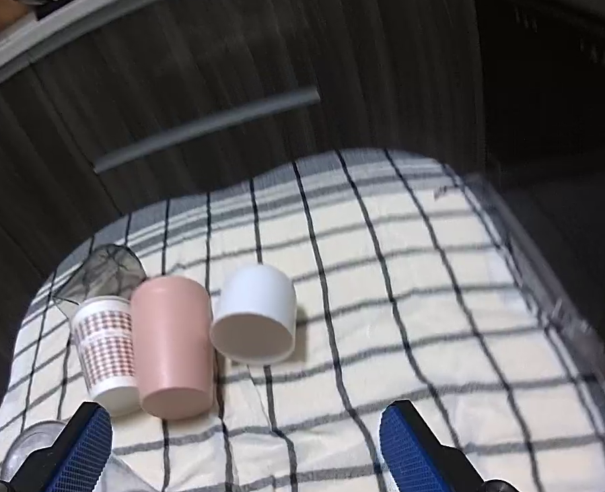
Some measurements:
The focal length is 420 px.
Input: From the camera, how far is the surface at x=579, y=143? A rough figure will do.
Output: About 59 cm.
Input: Checking: how far is the surface at x=61, y=356 from the surface at x=93, y=64? A rough figure will do.
Output: About 70 cm.
Input: Verify: the surface at x=146, y=40 has smaller depth from the camera than the surface at x=4, y=322.
Output: Yes.
Input: How far off is the surface at x=107, y=155 from whoever took this picture? A rough figure will do.
Output: About 95 cm.
Input: The surface at x=61, y=356 is how far from the camera? A rough figure will do.
Output: About 40 cm.
